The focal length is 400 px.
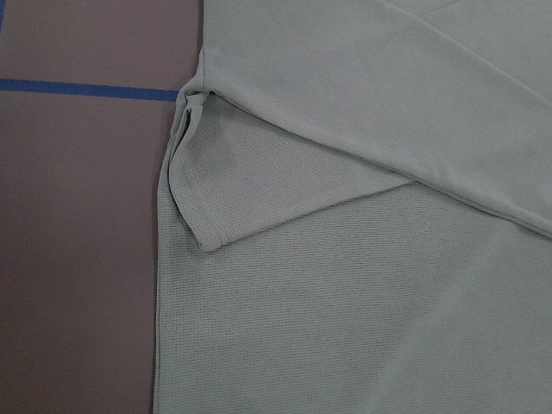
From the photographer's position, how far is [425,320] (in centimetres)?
32.5

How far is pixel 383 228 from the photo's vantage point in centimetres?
33.8

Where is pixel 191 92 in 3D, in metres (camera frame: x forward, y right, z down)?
(0.331, -0.070, -0.096)

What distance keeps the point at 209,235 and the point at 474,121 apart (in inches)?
10.57

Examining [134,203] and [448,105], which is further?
[448,105]

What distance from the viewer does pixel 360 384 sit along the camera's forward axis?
305 millimetres

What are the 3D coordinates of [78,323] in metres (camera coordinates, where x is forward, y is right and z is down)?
(0.283, -0.140, 0.081)

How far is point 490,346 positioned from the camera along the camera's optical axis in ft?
1.08

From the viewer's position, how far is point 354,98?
360 mm

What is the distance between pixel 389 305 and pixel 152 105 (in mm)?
253

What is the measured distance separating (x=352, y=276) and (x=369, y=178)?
0.279 feet

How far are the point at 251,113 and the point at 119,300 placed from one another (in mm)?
180

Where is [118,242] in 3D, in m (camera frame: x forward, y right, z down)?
(0.300, -0.118, 0.025)

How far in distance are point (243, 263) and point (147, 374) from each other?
0.10m

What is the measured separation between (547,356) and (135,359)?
13.08 inches

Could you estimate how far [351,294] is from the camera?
32.0cm

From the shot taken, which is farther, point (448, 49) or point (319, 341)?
point (448, 49)

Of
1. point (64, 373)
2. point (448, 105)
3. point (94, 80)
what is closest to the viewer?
point (64, 373)

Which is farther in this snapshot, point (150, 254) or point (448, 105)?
point (448, 105)

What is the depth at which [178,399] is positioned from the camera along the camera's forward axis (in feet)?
0.92

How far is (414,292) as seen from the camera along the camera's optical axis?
32.9 centimetres

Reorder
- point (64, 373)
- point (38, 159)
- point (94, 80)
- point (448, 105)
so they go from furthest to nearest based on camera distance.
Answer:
point (448, 105), point (94, 80), point (38, 159), point (64, 373)

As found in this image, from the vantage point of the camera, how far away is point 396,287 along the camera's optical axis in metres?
0.33
